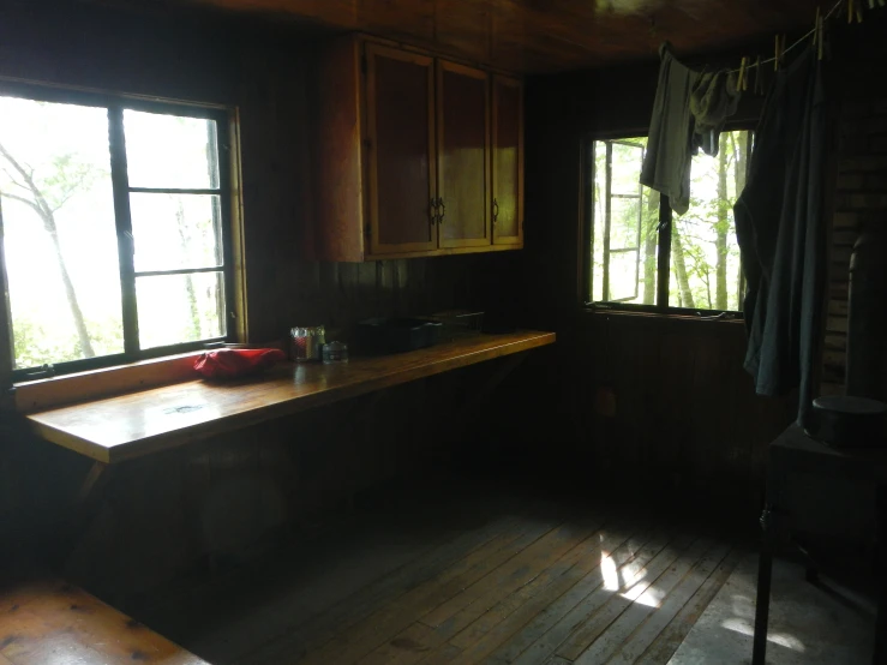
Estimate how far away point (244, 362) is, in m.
2.801
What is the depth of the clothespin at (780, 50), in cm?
250.6
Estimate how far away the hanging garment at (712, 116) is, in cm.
279.3
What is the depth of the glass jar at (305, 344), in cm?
316.8
